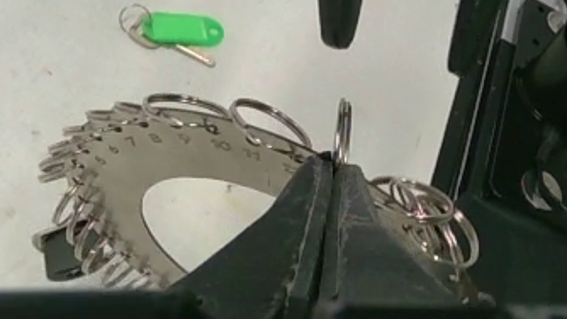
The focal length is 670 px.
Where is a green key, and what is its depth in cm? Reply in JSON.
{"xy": [165, 27], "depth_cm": 39.4}
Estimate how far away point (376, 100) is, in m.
0.43
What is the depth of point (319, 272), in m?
0.09
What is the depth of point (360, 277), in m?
0.08
